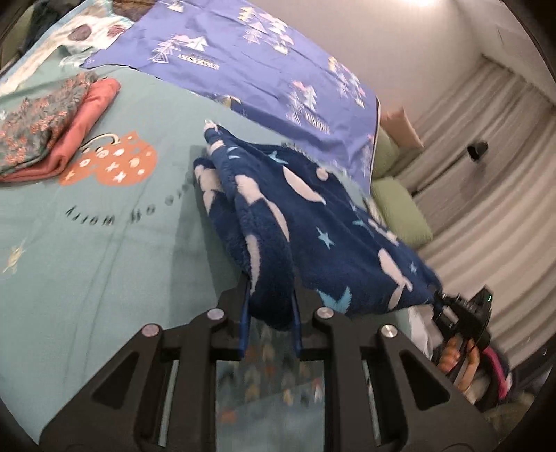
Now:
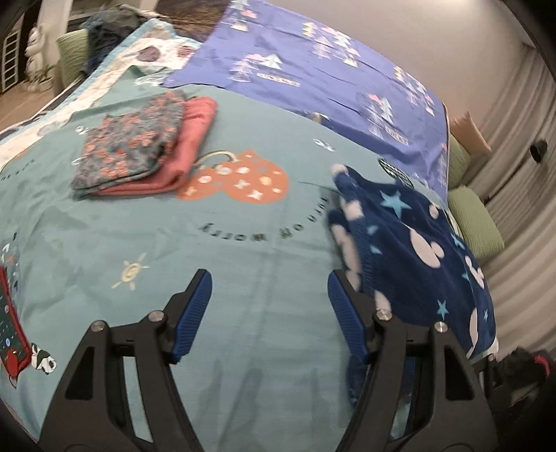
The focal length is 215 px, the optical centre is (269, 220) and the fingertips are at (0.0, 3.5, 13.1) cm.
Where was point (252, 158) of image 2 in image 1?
[132, 139]
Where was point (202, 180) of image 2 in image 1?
[82, 164]
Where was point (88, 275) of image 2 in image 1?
out of view
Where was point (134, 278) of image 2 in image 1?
[16, 262]
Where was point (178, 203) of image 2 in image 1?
[57, 187]
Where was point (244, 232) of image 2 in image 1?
[99, 215]
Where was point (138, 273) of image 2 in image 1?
[19, 257]
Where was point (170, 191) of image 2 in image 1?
[55, 175]
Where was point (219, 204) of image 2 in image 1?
[87, 187]
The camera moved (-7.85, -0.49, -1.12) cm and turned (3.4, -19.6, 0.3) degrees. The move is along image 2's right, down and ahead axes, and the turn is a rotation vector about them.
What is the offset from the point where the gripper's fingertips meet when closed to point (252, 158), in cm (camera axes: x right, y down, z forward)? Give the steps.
Same point in image 1: (132, 139)
Lens distortion: too large to triangulate
Estimated depth ≈ 32.1 cm
Right of the camera ≈ -2.6 cm
Down from the camera ≈ -9.6 cm
From the fingertips = (right, down, depth) − fingertips = (-2.6, -9.6, 32.1) − (0.0, 3.5, 13.1) = (-2.6, -13.1, 19.0) cm
If I closed now, would that point be between the fingertips? no
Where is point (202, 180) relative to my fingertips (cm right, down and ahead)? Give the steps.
Same point in image 1: (82, 164)
Lens distortion: too large to triangulate
Estimated depth ≈ 28.7 cm
Right of the camera ≈ -9.4 cm
Down from the camera ≈ -5.5 cm
From the fingertips = (right, down, depth) − fingertips = (-9.4, -5.5, 28.7) − (0.0, 3.5, 13.1) = (-9.4, -9.0, 15.6) cm
If I closed now, would that point be between the fingertips? no
